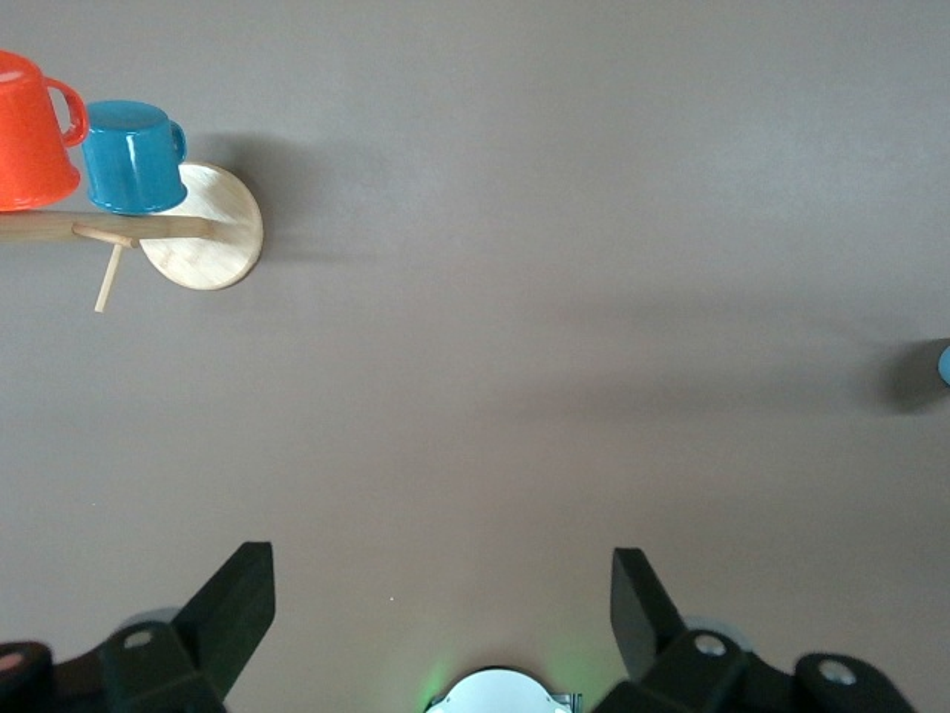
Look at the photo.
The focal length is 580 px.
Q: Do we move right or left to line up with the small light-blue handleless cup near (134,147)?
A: left
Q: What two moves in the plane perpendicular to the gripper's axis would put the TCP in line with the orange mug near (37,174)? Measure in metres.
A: left 0.251 metres; up 0.158 metres
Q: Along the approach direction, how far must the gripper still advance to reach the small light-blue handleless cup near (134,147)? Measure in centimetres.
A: 29.8 centimetres
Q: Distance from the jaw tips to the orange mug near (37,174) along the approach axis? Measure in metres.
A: 0.187 metres
